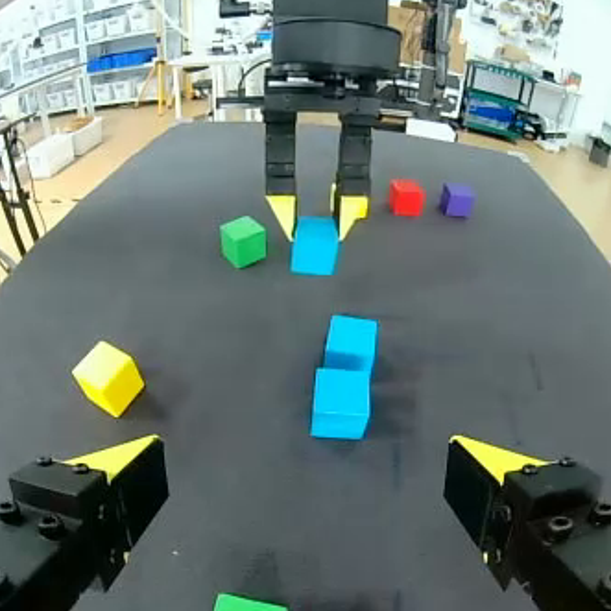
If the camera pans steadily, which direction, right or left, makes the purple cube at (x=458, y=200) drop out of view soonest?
left
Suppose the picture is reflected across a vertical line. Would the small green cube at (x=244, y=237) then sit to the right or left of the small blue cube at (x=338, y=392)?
right
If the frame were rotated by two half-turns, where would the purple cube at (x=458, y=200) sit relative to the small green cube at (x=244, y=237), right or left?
right
